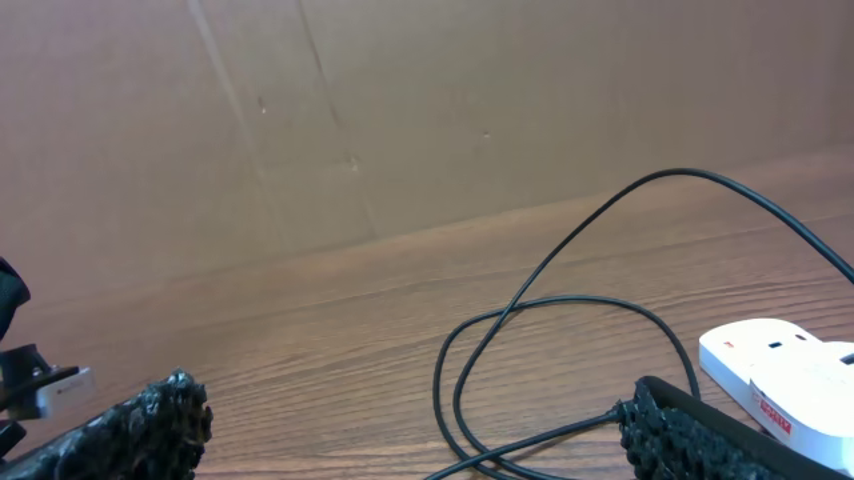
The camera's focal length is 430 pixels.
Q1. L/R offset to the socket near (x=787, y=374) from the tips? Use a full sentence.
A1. Measured left/right from the fingertips, the socket near (x=787, y=374) sits 19.1 centimeters to the right.

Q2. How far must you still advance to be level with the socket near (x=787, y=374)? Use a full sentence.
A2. Depth-wise, along the approach, the socket near (x=787, y=374) lies in front of the fingers by 10.5 centimeters.

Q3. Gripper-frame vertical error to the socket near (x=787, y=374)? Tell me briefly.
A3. Shift 8.8 centimeters down.

